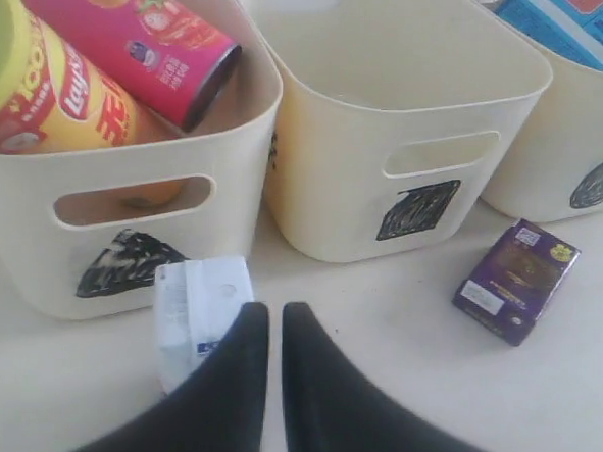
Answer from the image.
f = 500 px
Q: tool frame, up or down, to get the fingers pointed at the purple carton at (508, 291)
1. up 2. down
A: 2.
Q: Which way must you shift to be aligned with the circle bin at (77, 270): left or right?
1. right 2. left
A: 2.
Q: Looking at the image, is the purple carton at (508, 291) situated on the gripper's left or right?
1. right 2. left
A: 1.
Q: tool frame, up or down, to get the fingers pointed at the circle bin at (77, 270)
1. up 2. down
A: 2.
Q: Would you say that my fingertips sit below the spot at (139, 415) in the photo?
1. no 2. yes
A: 1.
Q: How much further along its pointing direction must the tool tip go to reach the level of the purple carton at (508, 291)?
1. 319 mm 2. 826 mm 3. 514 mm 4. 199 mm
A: 4.
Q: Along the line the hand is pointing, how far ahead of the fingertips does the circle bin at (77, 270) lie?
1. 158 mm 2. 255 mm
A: 1.
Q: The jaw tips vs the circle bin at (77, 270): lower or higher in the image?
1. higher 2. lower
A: 2.
